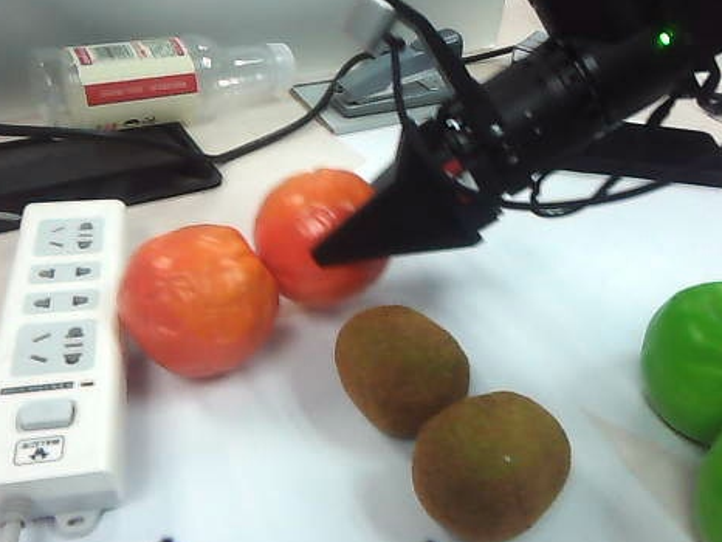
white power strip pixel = column 47, row 347
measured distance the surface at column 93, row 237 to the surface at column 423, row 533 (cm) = 23.3
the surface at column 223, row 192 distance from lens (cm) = 49.9
